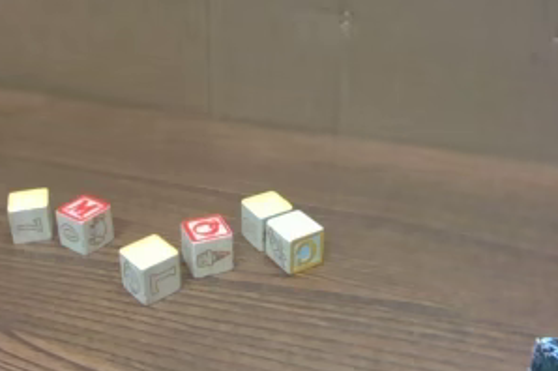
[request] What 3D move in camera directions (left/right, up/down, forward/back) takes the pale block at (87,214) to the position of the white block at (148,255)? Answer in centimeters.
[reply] 5.2 right, 2.2 down, 4.8 back
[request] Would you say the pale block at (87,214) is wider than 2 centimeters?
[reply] Yes.
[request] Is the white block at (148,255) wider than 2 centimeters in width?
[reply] Yes.
